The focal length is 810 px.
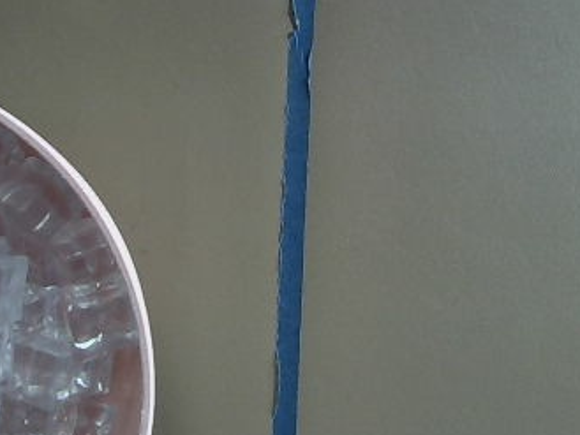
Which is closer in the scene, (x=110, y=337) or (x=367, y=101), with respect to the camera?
(x=110, y=337)

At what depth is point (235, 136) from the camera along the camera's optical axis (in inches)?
13.41

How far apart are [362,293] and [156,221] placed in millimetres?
92

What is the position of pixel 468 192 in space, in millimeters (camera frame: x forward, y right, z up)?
(344, 74, 11)

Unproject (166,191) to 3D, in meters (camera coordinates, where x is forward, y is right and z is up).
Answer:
(0.342, -0.052, 0.011)

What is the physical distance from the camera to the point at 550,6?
0.335 m

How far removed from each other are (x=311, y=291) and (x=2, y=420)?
0.132 meters

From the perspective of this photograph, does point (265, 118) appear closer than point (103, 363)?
No

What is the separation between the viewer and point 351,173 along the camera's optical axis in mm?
343

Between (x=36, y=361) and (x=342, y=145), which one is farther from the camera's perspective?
(x=342, y=145)

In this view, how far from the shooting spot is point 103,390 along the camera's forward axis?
0.986ft

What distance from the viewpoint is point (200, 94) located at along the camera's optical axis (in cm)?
33.8

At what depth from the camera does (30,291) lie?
0.955 ft

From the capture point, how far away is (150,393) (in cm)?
25.4

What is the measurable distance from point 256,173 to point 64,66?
93mm

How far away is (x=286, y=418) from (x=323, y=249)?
0.244ft

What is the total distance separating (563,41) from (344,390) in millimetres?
171

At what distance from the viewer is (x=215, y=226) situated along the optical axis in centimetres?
34.5

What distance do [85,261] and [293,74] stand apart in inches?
4.55

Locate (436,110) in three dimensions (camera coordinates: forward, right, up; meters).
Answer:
(0.340, 0.060, 0.045)

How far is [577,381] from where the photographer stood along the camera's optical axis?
0.354m
